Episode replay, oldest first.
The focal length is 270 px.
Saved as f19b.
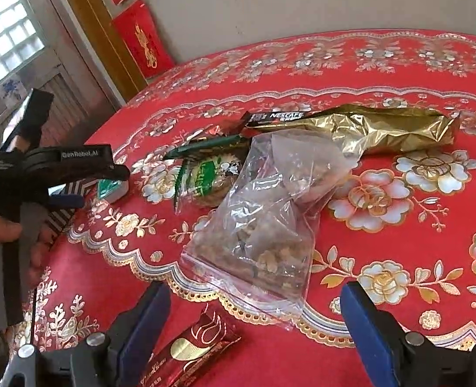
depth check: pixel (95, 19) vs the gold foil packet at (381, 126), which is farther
pixel (95, 19)
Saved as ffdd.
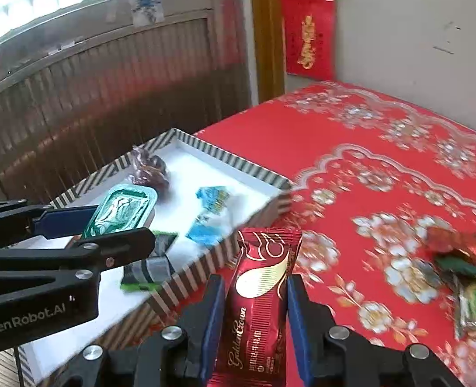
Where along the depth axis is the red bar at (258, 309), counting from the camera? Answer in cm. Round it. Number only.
10
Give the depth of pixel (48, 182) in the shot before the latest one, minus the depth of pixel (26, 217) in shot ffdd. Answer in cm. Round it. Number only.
7
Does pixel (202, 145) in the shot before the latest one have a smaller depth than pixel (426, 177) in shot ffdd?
yep
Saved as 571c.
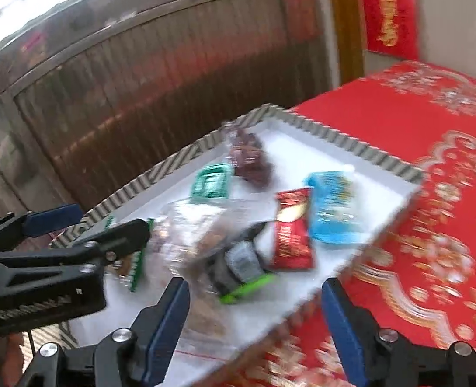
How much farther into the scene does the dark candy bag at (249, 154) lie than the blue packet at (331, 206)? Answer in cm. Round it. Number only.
5
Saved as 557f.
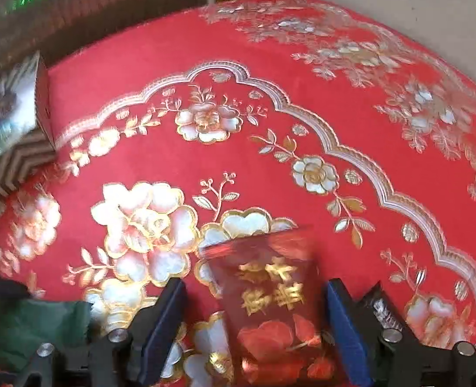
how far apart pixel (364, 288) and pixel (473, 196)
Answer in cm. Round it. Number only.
12
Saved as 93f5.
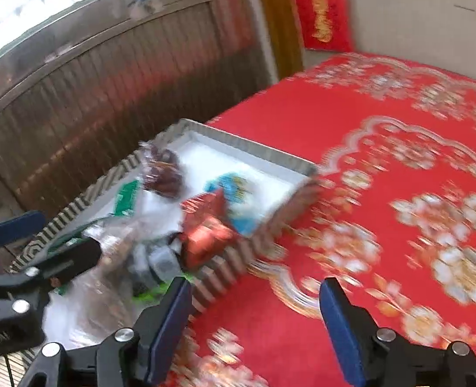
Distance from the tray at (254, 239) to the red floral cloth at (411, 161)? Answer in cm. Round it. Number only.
20
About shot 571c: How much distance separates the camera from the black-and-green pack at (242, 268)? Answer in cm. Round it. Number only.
18
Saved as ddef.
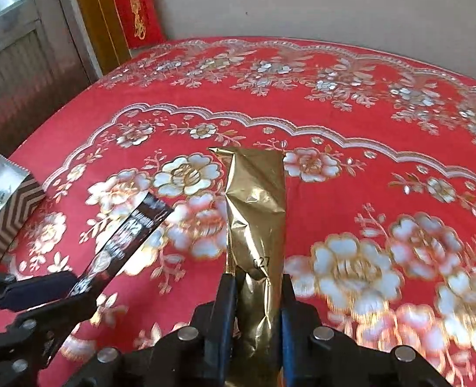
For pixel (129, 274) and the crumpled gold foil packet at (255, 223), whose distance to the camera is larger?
pixel (129, 274)
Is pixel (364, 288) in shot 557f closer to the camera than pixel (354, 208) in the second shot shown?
yep
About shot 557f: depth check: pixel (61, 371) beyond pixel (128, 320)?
nope
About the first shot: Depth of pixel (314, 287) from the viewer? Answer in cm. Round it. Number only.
14
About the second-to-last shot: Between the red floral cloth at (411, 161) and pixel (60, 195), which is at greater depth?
pixel (60, 195)
